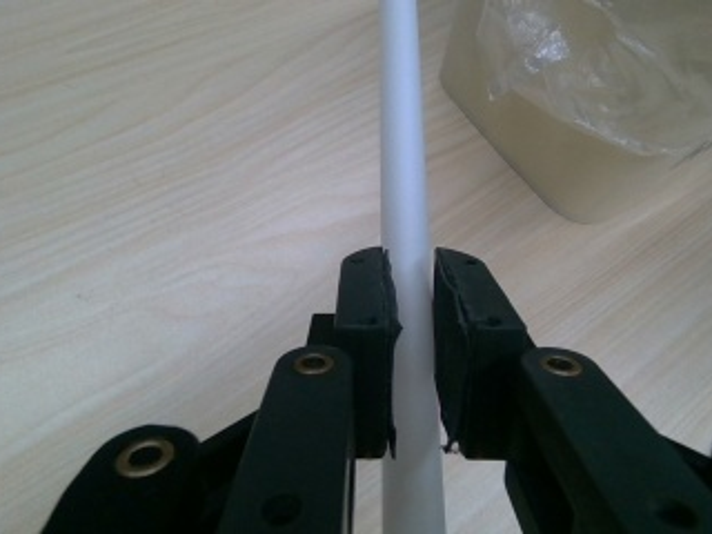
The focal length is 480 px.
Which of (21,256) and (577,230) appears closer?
(21,256)

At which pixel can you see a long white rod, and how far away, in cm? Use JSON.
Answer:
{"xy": [406, 176], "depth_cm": 12.8}

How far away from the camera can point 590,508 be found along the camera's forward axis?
0.051 m

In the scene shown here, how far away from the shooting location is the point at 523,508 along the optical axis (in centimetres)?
7.2

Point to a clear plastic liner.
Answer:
(644, 67)

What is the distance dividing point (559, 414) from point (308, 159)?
221mm

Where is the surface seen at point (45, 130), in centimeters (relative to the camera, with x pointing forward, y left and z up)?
(25.4, 16.1, 7.1)

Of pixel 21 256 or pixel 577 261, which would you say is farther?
pixel 577 261

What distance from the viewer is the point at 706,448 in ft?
0.693

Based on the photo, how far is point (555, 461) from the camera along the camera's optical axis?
0.060 meters

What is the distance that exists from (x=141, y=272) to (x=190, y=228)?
0.031m

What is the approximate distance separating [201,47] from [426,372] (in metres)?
0.270

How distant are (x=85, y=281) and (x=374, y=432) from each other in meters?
0.187

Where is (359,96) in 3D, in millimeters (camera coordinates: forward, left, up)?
(286, -2, 101)

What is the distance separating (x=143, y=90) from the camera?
273mm

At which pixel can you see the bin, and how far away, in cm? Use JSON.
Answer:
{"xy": [577, 185], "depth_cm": 23.6}

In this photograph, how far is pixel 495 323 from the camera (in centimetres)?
8.0

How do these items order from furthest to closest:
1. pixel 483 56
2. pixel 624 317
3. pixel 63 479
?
pixel 624 317, pixel 483 56, pixel 63 479

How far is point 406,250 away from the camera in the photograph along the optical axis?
0.379 feet

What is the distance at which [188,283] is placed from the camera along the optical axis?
0.732 feet
